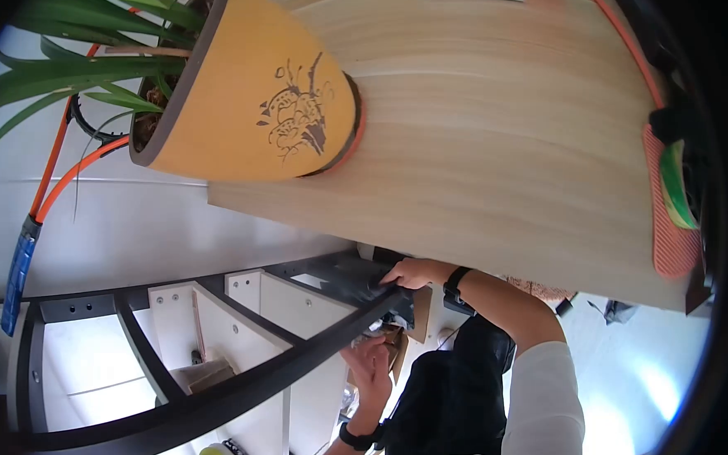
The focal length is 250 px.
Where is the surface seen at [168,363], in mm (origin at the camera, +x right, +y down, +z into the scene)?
(-345, 250, 304)

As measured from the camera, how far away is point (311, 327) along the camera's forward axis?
17.42 inches

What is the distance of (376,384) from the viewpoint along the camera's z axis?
1.131 feet

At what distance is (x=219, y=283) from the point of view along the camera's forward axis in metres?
0.437

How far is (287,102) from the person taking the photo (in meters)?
0.135

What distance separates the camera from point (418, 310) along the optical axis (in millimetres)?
737

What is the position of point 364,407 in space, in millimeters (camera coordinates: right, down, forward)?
(10, 289, 332)

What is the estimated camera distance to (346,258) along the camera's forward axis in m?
0.892

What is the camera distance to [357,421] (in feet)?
1.066

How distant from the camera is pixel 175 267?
13.52 inches

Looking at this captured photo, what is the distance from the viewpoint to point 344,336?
1.191 feet
